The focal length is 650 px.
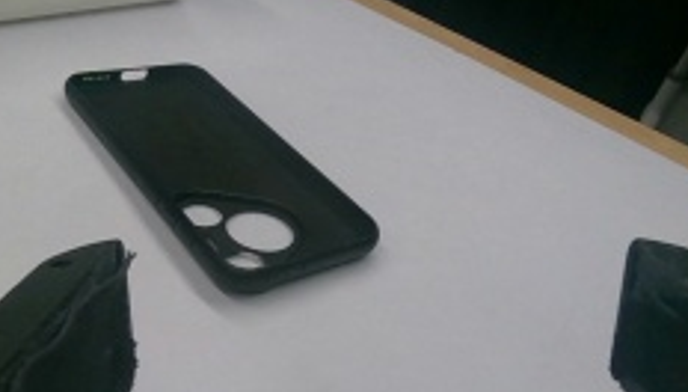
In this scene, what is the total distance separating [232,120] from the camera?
13.19 inches

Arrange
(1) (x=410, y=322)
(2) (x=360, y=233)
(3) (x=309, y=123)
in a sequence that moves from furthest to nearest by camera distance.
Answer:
(3) (x=309, y=123), (2) (x=360, y=233), (1) (x=410, y=322)

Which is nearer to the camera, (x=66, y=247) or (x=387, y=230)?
(x=66, y=247)

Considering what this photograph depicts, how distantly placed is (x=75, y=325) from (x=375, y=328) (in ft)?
0.57

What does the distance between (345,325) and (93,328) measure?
0.533 ft

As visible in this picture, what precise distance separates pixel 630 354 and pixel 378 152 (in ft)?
0.86

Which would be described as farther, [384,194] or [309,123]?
[309,123]

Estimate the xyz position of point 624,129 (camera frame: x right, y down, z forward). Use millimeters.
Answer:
(220, -52, 520)

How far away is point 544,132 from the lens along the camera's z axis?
0.43 metres

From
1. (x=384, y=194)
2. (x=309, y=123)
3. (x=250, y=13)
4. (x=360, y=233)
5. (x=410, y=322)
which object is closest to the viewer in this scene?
(x=410, y=322)

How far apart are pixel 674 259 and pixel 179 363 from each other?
160 mm

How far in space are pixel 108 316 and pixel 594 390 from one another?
20.9 centimetres

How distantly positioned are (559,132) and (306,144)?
186 mm

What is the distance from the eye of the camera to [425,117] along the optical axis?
15.73 inches

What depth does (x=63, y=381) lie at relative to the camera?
0.07 m

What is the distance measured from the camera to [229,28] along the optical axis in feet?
1.44

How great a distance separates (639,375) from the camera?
0.290 feet

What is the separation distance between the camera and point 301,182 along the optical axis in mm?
305

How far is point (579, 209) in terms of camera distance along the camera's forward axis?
35.5 centimetres

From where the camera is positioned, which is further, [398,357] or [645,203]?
[645,203]

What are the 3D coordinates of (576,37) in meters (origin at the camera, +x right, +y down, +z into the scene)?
(0.688, -0.468, 1.971)

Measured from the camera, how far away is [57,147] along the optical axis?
0.28 meters

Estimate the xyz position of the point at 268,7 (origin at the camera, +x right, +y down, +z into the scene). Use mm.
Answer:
(-57, -140, 487)
